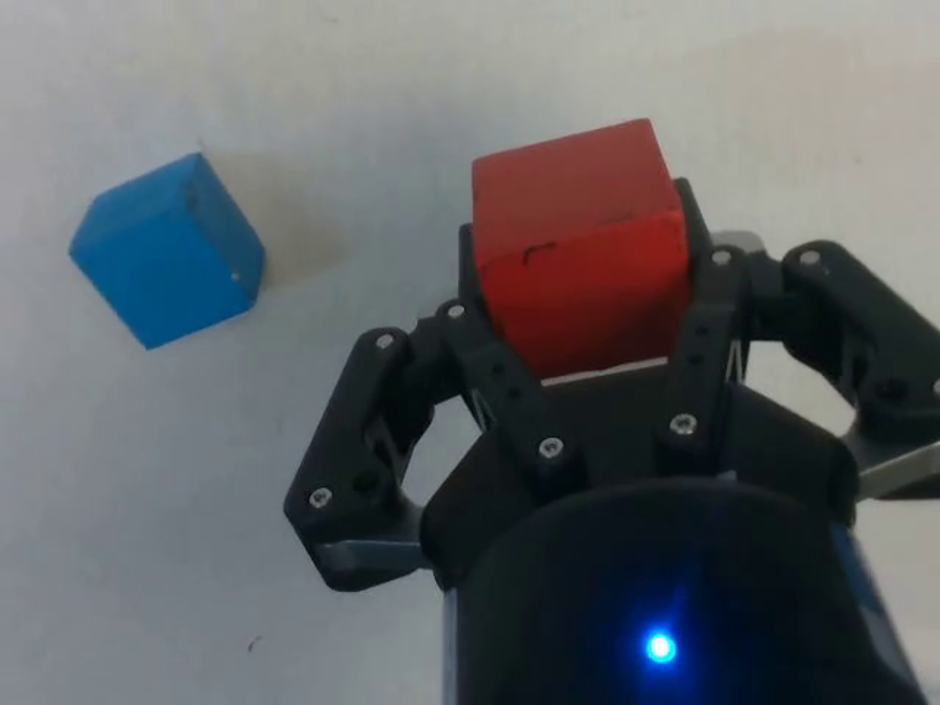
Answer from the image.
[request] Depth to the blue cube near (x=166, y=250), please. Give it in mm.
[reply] 332
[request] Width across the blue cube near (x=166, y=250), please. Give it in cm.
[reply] 6.5
